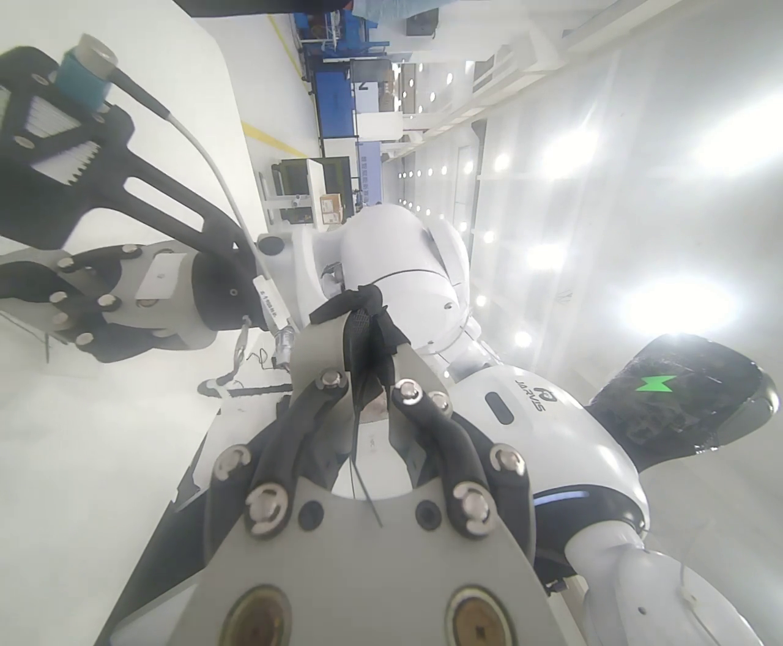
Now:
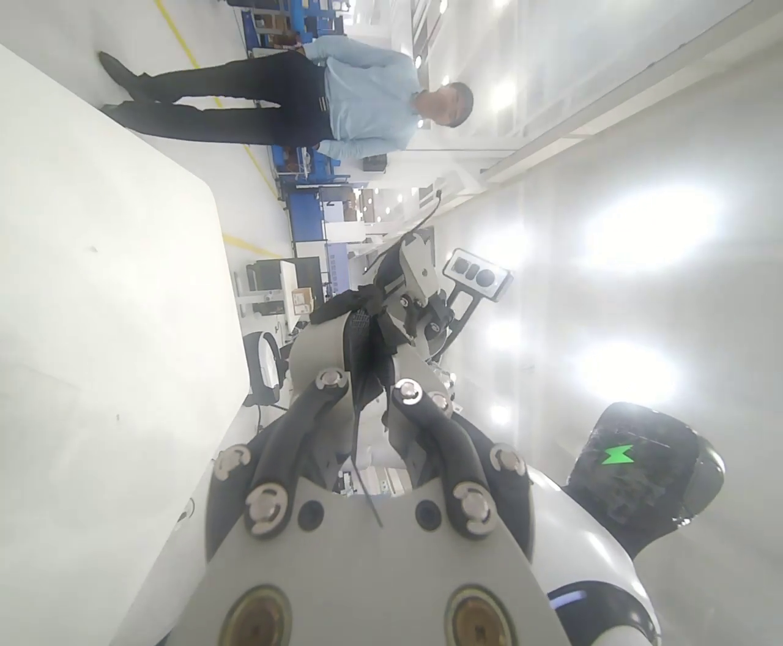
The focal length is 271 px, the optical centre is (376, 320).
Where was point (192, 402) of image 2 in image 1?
hidden
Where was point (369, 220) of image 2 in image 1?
[408, 110]
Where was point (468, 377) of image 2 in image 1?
[497, 301]
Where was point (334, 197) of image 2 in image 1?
[368, 76]
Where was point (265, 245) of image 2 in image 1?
[290, 141]
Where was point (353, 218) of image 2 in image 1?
[390, 107]
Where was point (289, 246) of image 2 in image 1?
[315, 142]
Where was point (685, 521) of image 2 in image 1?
[709, 449]
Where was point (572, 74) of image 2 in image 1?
out of view
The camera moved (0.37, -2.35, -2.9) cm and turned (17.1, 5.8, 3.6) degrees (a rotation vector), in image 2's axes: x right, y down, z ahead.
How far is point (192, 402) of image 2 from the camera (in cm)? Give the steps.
In image 1: hidden, so can't triangulate
Depth ≈ 51.9 cm
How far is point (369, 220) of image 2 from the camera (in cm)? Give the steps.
In image 1: (408, 110)
Lens distortion: small
Without the rotation = (408, 110) rotated by (-17.1, -5.8, -3.6) degrees = (369, 218)
Parallax in y = 218 - 220 = -2 px, too small to triangulate
Depth ≈ 734.5 cm
